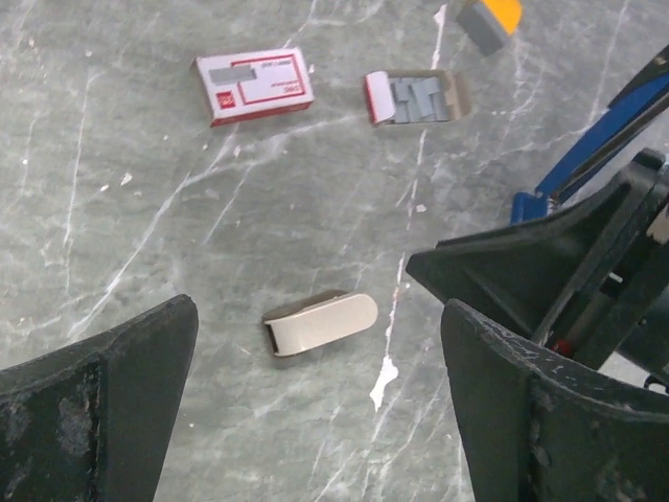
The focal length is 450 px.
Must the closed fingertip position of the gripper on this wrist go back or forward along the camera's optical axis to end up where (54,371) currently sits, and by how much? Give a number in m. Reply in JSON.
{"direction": "back", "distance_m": 0.066}

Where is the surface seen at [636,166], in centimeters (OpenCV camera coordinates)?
(10.9, -3.0, 16.1)

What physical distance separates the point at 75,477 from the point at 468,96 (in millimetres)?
377

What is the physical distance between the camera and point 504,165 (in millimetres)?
392

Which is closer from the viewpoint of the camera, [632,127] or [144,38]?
[144,38]

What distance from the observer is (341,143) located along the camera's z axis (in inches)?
12.58

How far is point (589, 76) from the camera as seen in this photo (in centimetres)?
45.8

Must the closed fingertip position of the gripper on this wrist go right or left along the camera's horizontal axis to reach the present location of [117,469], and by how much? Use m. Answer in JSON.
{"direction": "left", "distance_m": 0.040}

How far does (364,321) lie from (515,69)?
0.949ft

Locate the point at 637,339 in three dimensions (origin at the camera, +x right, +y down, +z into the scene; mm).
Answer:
(121, 35, 177)

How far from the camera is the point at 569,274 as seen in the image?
18.9 cm

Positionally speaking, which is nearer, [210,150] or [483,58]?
[210,150]

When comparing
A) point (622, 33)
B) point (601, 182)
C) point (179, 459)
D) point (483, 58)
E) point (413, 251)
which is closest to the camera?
point (179, 459)

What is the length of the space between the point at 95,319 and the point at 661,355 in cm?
26.6

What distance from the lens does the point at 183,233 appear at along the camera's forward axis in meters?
0.267

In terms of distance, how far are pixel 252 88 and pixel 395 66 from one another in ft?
0.418

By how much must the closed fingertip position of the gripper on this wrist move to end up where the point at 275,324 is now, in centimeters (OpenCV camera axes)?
(-2.9, 2.5, 11.4)

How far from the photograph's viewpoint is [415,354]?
0.335 metres

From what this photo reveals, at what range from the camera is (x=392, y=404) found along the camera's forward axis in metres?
0.323

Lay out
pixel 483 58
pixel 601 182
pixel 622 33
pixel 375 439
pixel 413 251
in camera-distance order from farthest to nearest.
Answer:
pixel 622 33 > pixel 601 182 > pixel 483 58 > pixel 413 251 > pixel 375 439

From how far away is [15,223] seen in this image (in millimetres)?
229

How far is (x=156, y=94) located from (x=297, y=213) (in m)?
0.111

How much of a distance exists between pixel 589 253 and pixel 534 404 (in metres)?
0.118

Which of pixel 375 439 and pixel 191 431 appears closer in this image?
pixel 191 431

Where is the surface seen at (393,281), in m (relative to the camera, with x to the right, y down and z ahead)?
(0.043, 0.023, 0.331)

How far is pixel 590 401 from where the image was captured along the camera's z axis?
68 mm

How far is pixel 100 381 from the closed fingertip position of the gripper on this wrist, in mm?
74
